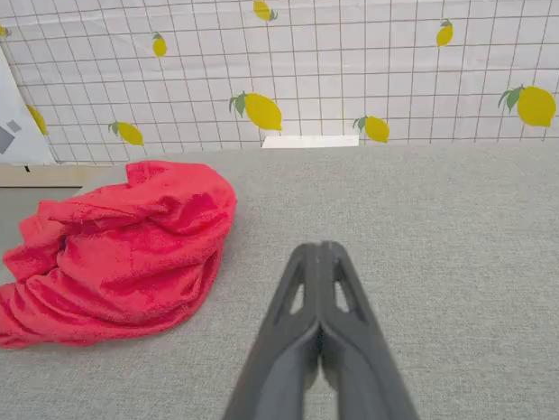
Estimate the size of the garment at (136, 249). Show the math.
True size: about 16.2 cm
Edges: (9, 270), (227, 235)
Size in the image = sqrt((227 - 9)^2 + (270 - 235)^2) = 221 px
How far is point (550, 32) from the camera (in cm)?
84.0
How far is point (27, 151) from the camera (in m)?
1.160
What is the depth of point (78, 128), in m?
1.101
